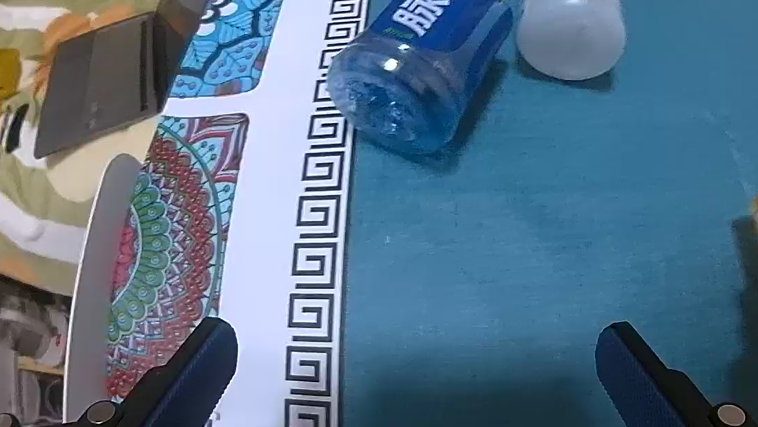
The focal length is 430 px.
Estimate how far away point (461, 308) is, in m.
0.185
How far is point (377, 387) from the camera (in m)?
0.173
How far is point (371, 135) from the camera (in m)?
0.209
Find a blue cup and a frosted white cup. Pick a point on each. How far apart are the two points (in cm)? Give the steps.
Blue cup: at (422, 54), depth ≈ 16.7 cm
Frosted white cup: at (571, 10), depth ≈ 18.6 cm
Offset across the image ≈ 8.1 cm
Depth offset = 18.6 - 16.7 = 1.9 cm
Total distance = √(offset across the image² + depth offset²) = √(8.1² + 1.9²) = 8.3 cm
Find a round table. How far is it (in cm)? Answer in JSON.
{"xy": [91, 262], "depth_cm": 16.5}
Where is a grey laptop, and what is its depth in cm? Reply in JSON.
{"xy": [119, 75], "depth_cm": 50.9}
